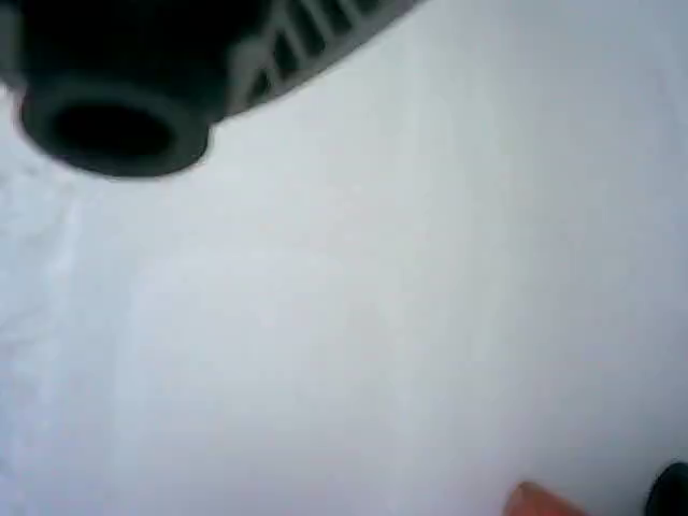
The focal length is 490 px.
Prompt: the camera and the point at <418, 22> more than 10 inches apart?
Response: no

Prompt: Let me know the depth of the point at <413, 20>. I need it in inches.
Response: Close to 7.6 inches.

